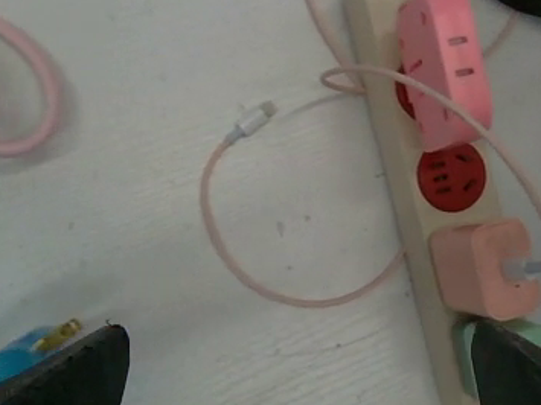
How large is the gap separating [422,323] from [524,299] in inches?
3.06

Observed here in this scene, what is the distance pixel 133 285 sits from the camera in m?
0.297

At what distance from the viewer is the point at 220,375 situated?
0.981 ft

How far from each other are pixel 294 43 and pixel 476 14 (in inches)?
4.23

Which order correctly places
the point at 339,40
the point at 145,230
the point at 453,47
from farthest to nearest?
the point at 339,40 > the point at 145,230 > the point at 453,47

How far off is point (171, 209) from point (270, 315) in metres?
0.073

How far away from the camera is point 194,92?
30.8cm

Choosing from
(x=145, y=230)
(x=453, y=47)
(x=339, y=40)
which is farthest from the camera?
(x=339, y=40)

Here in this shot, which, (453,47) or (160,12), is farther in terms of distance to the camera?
(160,12)

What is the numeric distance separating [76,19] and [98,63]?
0.023 meters

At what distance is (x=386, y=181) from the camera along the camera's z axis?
318 mm

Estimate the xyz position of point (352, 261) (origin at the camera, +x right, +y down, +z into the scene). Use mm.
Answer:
(44, 31, 312)

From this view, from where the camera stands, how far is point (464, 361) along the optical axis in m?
0.278

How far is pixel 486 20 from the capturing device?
1.091 ft

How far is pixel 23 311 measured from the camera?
290 mm

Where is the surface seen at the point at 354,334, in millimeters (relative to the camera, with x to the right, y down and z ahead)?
(45, 70, 309)

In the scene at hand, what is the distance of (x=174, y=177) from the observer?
30.4 cm

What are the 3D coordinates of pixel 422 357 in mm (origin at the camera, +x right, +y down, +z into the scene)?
(83, 84, 314)

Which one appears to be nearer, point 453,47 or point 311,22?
point 453,47

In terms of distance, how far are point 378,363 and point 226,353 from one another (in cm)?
8.1

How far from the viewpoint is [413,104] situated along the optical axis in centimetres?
27.5

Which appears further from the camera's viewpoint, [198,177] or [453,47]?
[198,177]

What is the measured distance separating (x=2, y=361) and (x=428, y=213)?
19.5 centimetres
